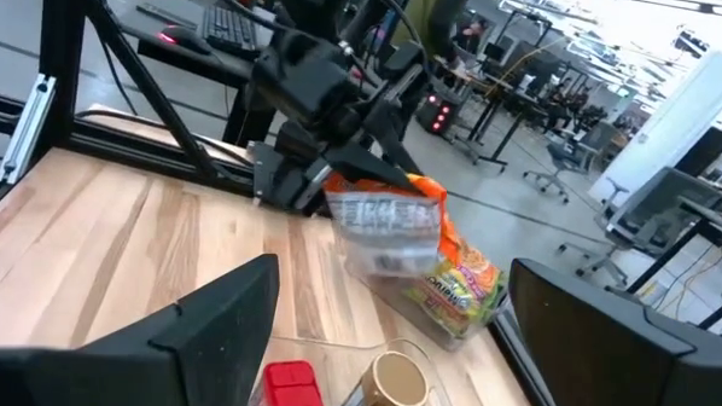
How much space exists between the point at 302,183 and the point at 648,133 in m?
5.103

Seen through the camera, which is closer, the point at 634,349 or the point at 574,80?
the point at 634,349

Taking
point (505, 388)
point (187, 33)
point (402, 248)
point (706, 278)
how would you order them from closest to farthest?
point (402, 248) < point (505, 388) < point (187, 33) < point (706, 278)

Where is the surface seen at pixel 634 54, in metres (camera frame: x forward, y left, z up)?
(4.838, -3.384, 1.830)

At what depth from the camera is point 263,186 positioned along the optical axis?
70.6 cm

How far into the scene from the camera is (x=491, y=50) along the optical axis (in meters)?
5.142

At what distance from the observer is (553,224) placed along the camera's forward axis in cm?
448.1

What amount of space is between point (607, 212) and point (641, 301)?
2.616 feet

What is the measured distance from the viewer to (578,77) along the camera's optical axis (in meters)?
5.127

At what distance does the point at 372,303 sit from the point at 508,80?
16.464 ft

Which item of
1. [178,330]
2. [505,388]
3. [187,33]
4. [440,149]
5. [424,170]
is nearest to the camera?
[178,330]

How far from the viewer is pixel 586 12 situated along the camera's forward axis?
16.289 feet

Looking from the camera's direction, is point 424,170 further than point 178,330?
Yes

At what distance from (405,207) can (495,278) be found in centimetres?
33.0

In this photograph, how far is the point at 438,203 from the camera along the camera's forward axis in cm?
33.1

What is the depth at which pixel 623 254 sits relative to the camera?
12.309 ft

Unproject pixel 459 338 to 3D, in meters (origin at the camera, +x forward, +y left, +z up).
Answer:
(0.593, -0.149, -0.206)

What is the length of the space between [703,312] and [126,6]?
12.760ft

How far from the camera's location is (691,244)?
3036 mm

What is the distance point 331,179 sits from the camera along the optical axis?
14.49 inches

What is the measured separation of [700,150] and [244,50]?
203.43 inches

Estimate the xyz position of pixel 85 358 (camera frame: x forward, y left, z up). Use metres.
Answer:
(0.041, 0.030, -0.017)

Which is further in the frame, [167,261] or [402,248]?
[167,261]
